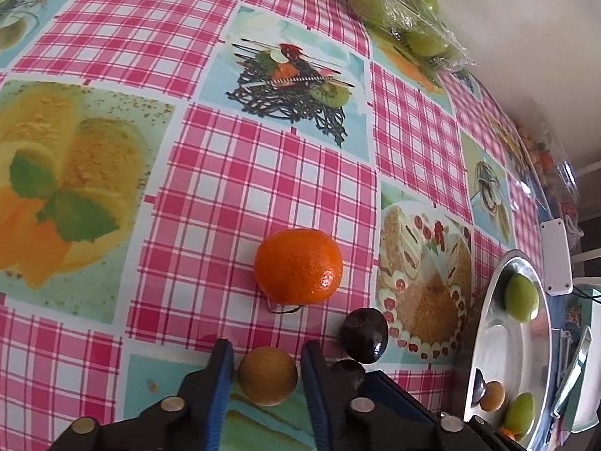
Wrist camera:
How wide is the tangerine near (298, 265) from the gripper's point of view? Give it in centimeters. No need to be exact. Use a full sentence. To grasp the tangerine near (298, 265), the gripper must open about 4 centimeters.
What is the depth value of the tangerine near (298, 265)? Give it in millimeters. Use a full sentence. The distance from the camera to the tangerine near (298, 265) is 112 millimeters.
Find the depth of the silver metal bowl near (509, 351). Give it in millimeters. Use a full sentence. The silver metal bowl near (509, 351) is at a depth of 225 millimeters.
